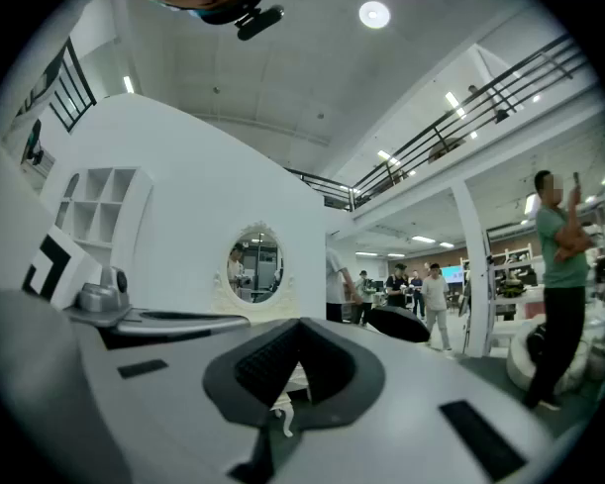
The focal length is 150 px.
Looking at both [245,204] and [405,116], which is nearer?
[245,204]

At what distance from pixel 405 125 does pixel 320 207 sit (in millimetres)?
3832

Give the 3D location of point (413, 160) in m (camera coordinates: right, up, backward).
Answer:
(2.186, 1.602, -2.341)

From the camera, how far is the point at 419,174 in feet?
6.258

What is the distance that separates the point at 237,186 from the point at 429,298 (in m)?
3.409

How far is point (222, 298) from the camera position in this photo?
0.971 meters

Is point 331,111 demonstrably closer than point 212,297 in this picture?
No

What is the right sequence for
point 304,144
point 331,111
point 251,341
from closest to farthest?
point 251,341, point 331,111, point 304,144

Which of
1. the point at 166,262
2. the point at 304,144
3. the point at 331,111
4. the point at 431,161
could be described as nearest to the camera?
the point at 166,262

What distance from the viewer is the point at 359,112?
3.019 meters

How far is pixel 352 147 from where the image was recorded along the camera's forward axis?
3.626 meters

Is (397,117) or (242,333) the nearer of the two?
(242,333)

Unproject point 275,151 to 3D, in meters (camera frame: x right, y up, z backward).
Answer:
(-0.872, 2.940, -4.414)

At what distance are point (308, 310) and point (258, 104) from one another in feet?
15.540

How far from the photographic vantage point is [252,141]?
4005mm

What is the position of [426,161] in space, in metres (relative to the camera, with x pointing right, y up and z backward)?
(2.290, 1.486, -2.104)

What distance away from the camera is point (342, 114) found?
324.0 cm

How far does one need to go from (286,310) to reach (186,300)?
2.463 feet

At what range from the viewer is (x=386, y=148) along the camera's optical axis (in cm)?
359.7

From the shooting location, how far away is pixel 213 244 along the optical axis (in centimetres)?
102.5

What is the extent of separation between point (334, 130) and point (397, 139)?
71.57 inches

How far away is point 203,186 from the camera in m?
1.072

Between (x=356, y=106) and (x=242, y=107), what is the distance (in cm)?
306.3
